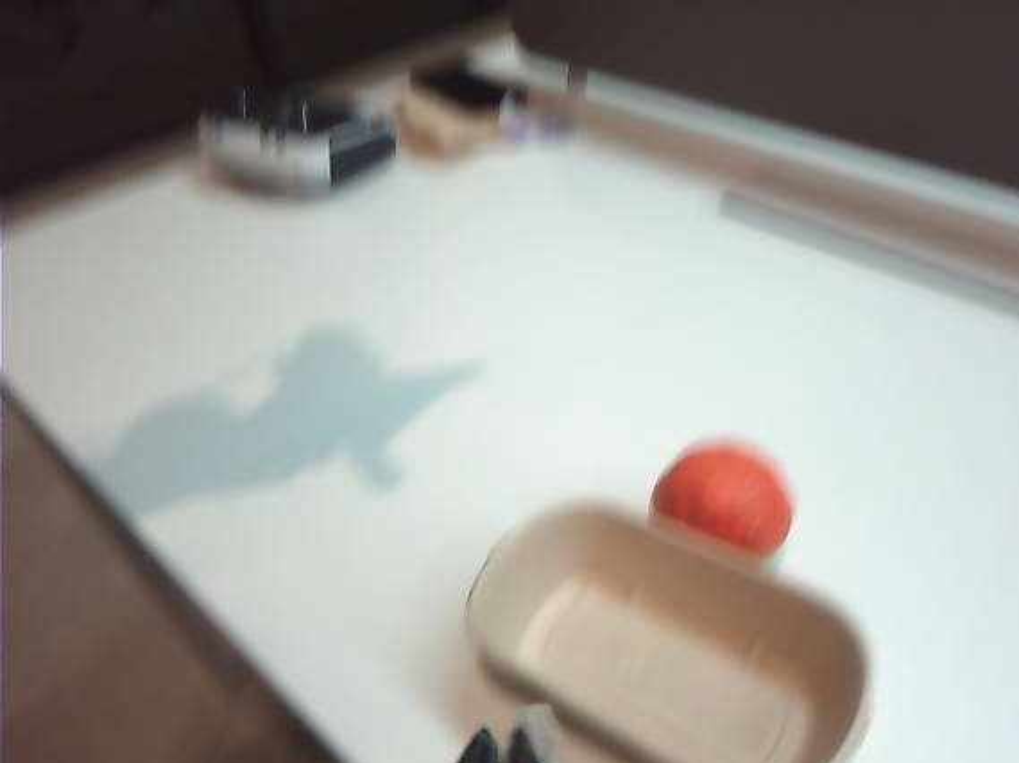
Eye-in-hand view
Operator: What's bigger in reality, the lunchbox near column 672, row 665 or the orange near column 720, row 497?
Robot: lunchbox
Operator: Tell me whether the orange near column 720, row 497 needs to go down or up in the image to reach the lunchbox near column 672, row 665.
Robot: down
